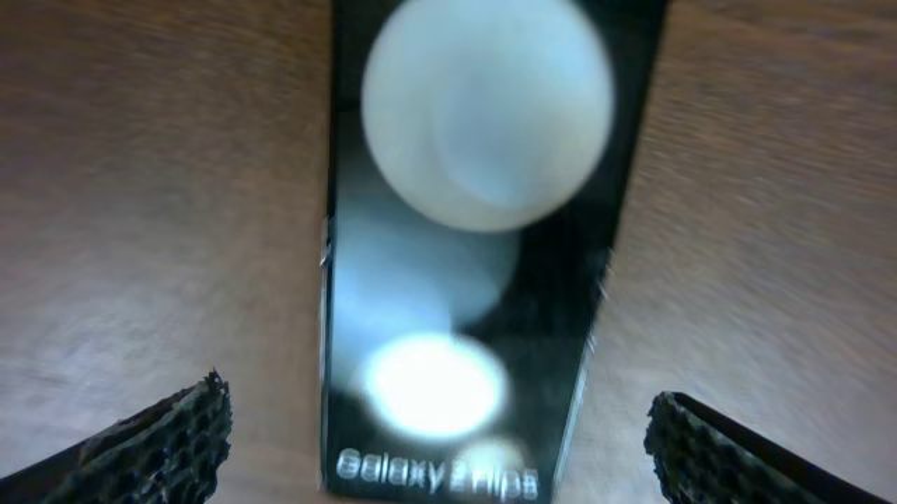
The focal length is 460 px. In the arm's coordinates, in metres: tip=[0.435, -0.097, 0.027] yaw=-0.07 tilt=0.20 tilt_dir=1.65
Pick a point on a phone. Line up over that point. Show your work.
Phone: pixel (459, 308)
Going straight down, the gripper lands at: (449, 343)
Error right in the picture: about 0.002 m
Error up in the picture: about 0.011 m
Picture right, in the arm's axes = (cos(yaw), sin(yaw)) = (cos(-0.07), sin(-0.07)) = (0.998, -0.070)
Picture up, in the arm's axes = (-sin(yaw), cos(yaw)) = (0.070, 0.998)
Move = error right * picture right + error up * picture up = 0.002 * (0.998, -0.070) + 0.011 * (0.070, 0.998) = (0.003, 0.011) m
Target = tip + move = (0.435, -0.097) + (0.003, 0.011) = (0.438, -0.086) m
Distance to move = sqrt(0.003^2 + 0.011^2) = 0.011 m
Lined up before the move (within 0.02 m)? 0.011 < 0.02, so yes
